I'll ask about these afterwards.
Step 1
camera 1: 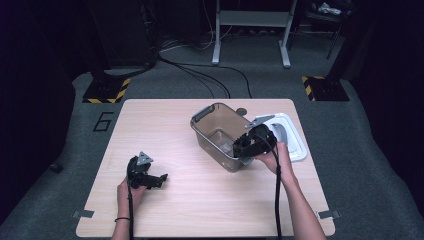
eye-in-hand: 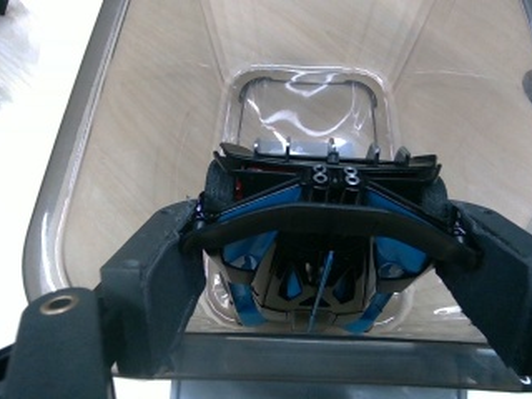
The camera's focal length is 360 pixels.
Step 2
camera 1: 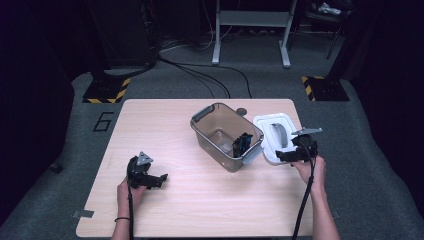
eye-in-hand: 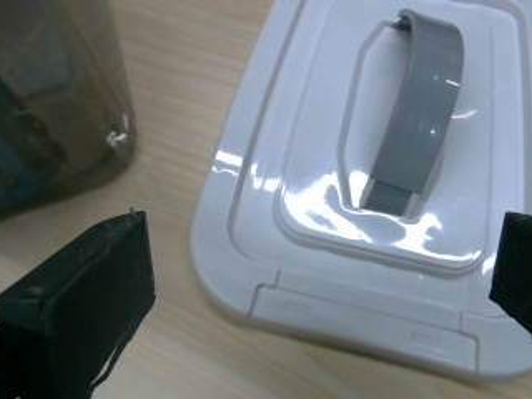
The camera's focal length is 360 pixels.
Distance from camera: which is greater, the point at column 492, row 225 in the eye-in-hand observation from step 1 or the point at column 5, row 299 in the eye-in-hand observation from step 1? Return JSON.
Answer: {"estimate": "point at column 5, row 299 in the eye-in-hand observation from step 1"}
